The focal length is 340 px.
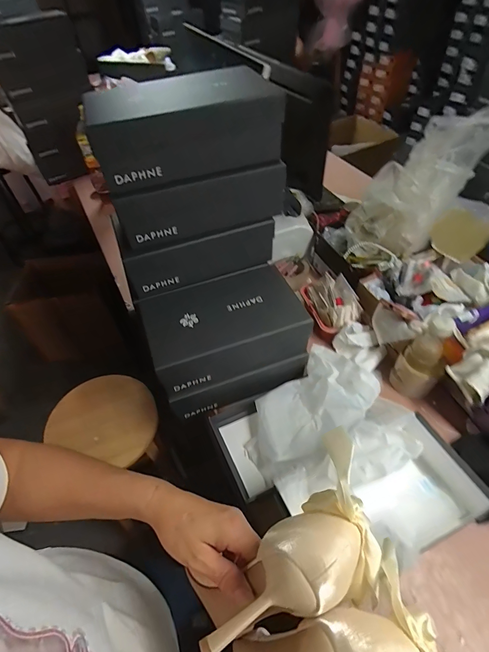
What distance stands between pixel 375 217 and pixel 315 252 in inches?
8.06

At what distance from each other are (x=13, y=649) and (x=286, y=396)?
1.859 ft

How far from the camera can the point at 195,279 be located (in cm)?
70.3

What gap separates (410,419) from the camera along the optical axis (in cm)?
60.9

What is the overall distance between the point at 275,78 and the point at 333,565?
1030 millimetres

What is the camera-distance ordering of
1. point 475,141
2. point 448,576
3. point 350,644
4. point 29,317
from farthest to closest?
point 29,317 → point 475,141 → point 448,576 → point 350,644

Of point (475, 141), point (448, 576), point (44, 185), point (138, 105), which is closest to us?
point (448, 576)

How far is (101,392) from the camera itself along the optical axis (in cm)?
85.8

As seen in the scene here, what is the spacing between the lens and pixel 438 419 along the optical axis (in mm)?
683

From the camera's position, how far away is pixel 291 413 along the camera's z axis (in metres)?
0.683

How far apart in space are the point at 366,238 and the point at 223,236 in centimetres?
41.5

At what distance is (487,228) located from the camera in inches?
33.62

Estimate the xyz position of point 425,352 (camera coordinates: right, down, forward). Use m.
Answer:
(0.358, 0.057, 0.674)

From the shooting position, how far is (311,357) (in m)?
0.725

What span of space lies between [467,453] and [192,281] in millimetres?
615

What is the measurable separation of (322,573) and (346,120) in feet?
7.959

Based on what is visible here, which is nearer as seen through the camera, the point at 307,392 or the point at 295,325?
the point at 295,325

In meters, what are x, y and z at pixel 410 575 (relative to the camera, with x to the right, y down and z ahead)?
(0.267, 0.403, 0.512)

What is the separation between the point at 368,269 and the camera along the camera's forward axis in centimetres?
81.9

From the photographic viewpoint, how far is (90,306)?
55.78 inches

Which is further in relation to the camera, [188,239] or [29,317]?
[29,317]

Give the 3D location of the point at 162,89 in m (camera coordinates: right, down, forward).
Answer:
(-0.142, -0.401, 0.611)
